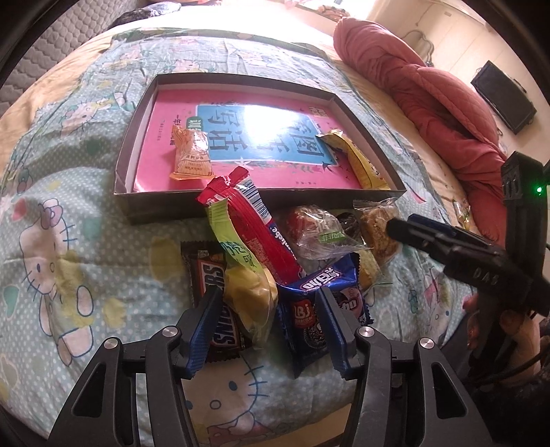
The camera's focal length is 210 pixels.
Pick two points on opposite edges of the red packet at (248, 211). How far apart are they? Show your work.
Actual size ≈ 8.0 cm
Endpoints: (215, 177), (297, 262)
Size in pixels = √((297 - 215)² + (262 - 177)²) = 118 px
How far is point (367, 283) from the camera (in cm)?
15.8
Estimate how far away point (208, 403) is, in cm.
10.0
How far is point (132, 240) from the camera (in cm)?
12.9
